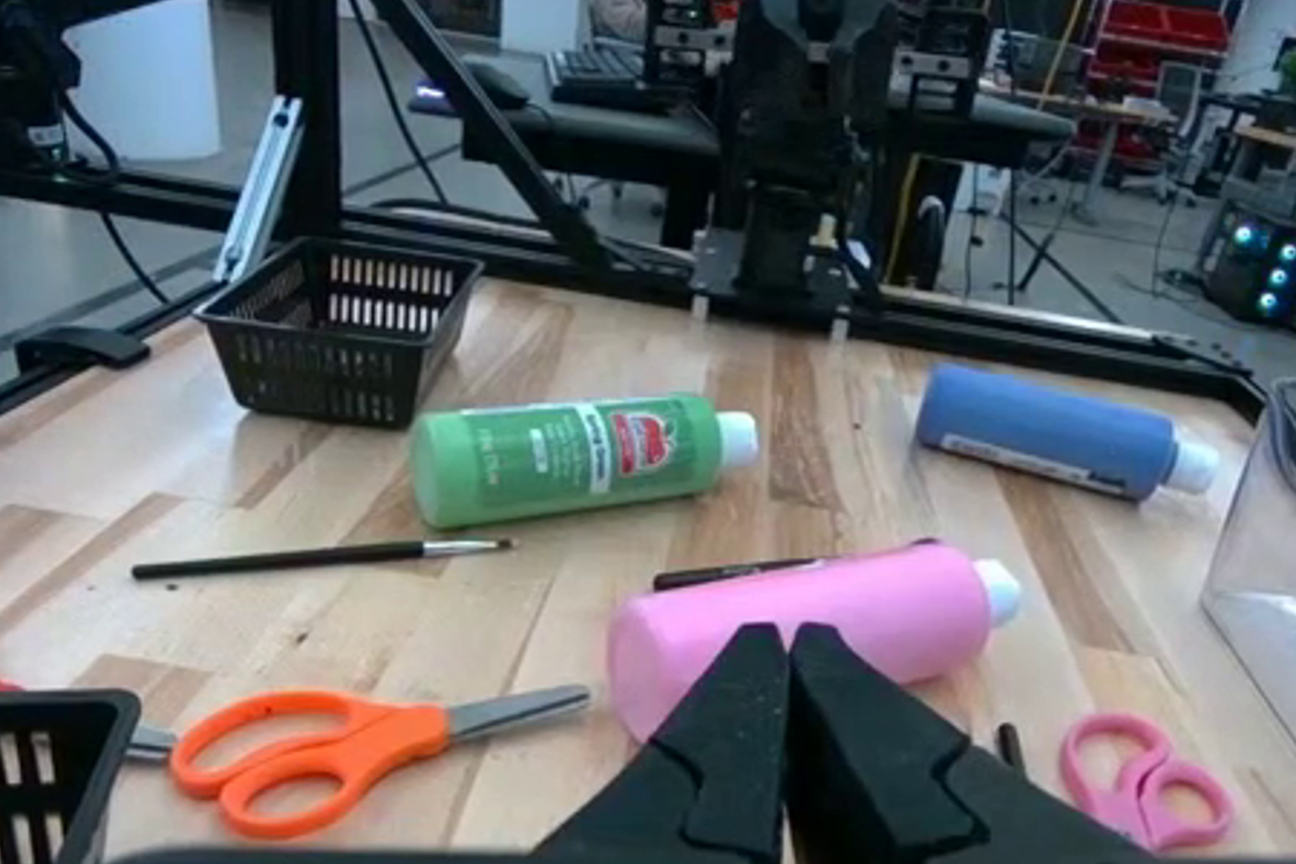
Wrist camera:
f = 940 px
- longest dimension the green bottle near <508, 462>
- Approx. 16.4 centimetres.
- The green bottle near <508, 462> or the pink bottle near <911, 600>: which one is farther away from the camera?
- The green bottle.
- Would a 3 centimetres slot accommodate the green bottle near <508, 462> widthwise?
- No.
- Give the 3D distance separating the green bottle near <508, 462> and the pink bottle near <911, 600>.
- Approx. 17.3 centimetres.
